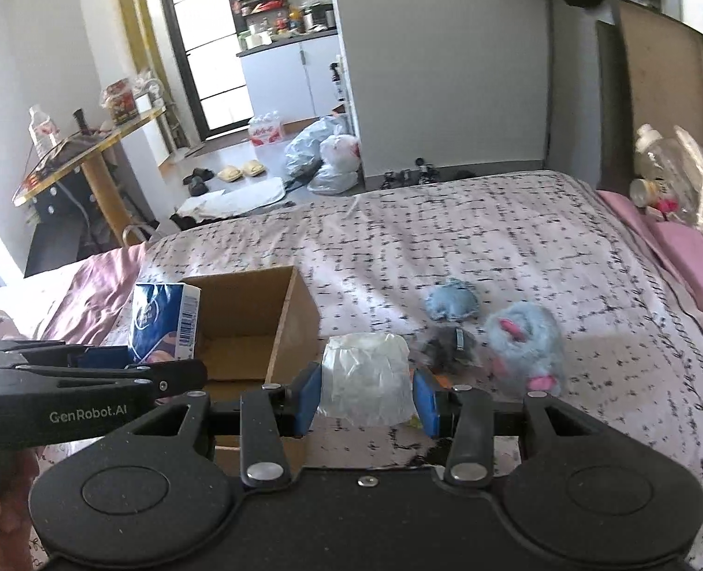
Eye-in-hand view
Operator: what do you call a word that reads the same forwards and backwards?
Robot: a palindrome
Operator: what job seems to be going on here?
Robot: packing small items into a box
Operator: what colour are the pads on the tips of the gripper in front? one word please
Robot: blue
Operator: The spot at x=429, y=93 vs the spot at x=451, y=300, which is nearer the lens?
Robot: the spot at x=451, y=300
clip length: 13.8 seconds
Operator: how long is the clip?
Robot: 13.8 seconds
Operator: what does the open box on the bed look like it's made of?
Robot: brown cardboard
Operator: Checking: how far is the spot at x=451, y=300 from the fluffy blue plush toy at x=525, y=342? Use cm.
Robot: around 12.7 cm
